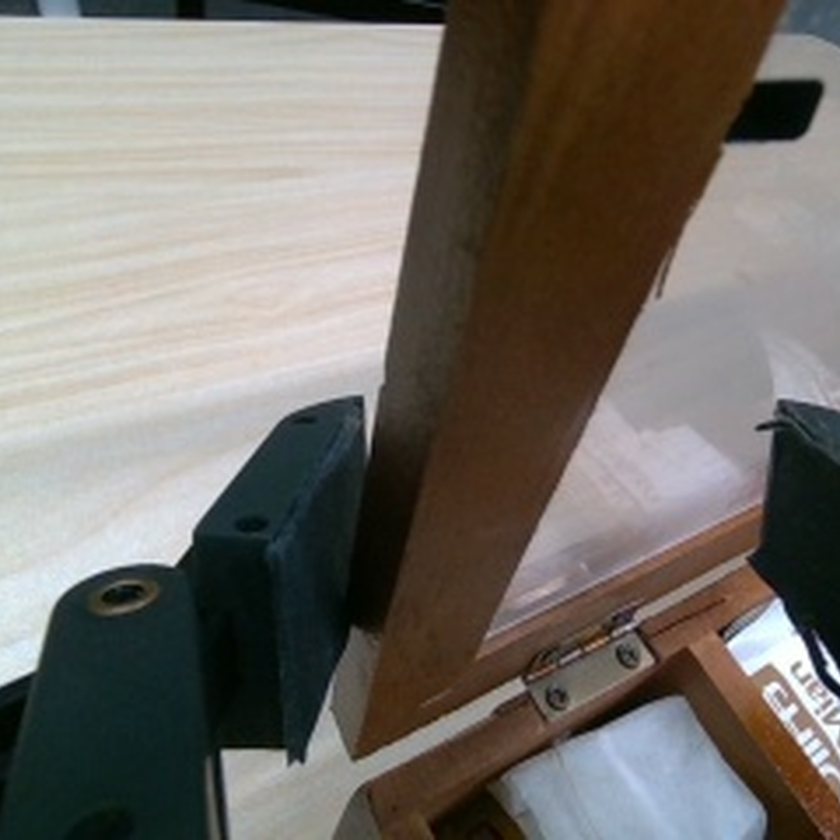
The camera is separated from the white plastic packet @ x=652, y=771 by 5 in.
